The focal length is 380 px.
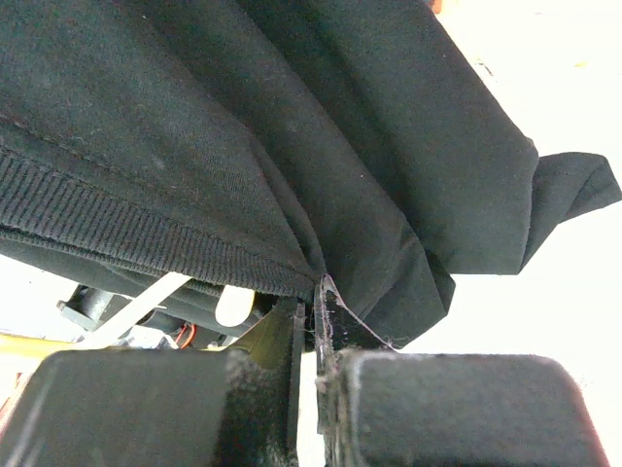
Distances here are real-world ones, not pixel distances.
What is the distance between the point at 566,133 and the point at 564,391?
0.392 m

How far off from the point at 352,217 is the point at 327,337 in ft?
0.358

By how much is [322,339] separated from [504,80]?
1.342ft

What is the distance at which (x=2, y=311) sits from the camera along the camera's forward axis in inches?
24.03

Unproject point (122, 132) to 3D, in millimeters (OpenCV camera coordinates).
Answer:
(-50, -27, 98)

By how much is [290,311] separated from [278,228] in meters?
0.032

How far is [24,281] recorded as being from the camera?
0.391 m

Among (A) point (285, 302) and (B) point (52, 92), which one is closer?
(B) point (52, 92)

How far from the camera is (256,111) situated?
0.148 metres

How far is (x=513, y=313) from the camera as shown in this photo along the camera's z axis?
31.8 cm

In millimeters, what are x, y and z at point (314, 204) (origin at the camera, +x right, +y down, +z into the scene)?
(0, -15, 175)

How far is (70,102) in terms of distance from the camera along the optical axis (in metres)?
0.090

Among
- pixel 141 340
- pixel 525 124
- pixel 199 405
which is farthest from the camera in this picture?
pixel 141 340

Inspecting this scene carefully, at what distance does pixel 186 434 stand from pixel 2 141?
0.079 metres

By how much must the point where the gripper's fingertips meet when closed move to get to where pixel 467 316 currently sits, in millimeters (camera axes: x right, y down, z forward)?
(137, 51, 186)

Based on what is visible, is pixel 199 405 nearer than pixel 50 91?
Yes

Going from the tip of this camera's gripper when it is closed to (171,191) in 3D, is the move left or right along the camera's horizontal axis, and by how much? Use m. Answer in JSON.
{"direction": "left", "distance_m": 0.038}

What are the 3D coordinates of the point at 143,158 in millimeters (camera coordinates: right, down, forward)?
(-46, -21, 101)

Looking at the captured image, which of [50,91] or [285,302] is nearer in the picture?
[50,91]

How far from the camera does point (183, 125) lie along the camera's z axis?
0.361ft

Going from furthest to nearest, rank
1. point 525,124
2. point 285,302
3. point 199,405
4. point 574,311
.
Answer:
point 525,124, point 574,311, point 285,302, point 199,405

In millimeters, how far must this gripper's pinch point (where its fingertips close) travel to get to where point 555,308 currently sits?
251

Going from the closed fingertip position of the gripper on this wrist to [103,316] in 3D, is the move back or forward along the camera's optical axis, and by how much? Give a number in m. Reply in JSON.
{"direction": "forward", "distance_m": 0.252}

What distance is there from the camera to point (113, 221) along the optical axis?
8.9 cm

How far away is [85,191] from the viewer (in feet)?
0.281

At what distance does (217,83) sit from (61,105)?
60mm

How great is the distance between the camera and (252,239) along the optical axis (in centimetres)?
11.5
